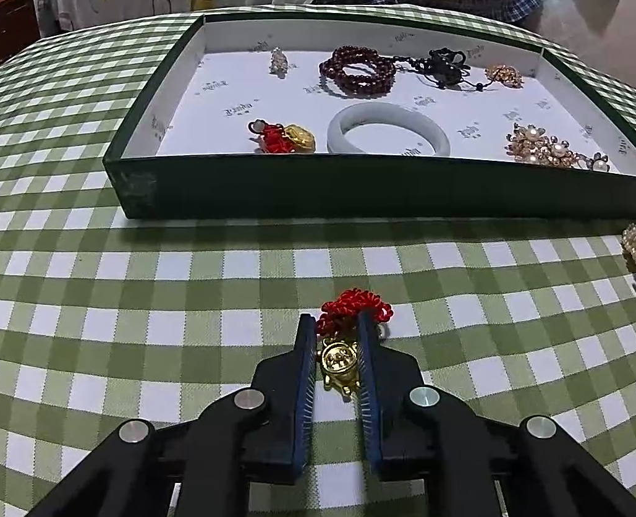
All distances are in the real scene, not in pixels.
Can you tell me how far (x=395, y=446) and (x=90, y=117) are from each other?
269 millimetres

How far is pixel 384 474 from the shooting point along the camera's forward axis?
6.4 cm

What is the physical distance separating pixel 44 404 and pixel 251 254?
0.106m

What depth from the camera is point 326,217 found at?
0.554 ft

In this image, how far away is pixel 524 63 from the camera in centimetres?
29.9

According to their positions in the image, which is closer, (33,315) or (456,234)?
(33,315)

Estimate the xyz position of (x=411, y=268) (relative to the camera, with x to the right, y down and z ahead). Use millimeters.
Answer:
(39, 4, 155)

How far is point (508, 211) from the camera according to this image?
0.566 feet

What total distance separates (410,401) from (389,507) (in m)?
0.052

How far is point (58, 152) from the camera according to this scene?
0.194 metres

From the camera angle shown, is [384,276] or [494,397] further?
[384,276]

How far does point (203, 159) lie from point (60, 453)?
0.400 feet

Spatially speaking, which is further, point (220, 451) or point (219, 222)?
point (219, 222)

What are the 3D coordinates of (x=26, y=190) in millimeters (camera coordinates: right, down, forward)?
(-174, -36, 172)

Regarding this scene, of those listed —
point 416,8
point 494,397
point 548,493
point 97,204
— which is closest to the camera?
point 548,493

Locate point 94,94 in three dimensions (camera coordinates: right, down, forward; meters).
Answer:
(-0.181, -0.126, 0.243)

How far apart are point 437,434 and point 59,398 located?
0.126 m

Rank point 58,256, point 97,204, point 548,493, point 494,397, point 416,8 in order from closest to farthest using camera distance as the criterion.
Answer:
point 548,493 < point 494,397 < point 58,256 < point 97,204 < point 416,8

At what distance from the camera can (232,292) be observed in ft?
0.470

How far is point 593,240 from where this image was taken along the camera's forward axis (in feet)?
0.562

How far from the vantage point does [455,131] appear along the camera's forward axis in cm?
22.3

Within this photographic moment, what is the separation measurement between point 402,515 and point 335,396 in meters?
0.046

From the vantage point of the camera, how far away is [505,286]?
0.494 ft
